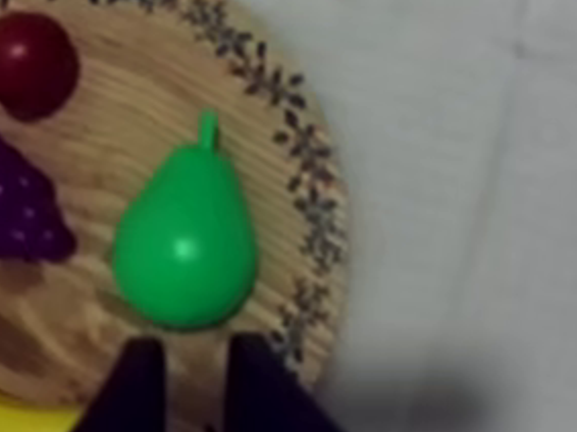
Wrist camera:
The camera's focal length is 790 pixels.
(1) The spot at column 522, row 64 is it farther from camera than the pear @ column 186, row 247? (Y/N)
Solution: Y
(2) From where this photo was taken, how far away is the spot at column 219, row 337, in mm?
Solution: approximately 384 mm
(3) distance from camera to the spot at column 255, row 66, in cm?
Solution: approximately 39.0 cm
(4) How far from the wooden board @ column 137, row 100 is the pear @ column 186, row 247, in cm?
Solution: approximately 10.6 cm
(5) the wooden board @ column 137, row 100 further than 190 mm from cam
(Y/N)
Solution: Y
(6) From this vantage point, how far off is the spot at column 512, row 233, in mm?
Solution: approximately 386 mm
